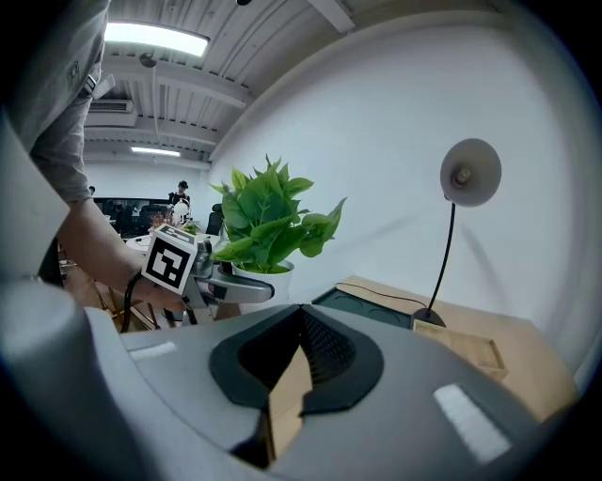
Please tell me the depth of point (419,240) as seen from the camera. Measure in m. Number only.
0.518
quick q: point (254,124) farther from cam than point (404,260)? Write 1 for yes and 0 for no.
1
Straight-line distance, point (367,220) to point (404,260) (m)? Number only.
0.265
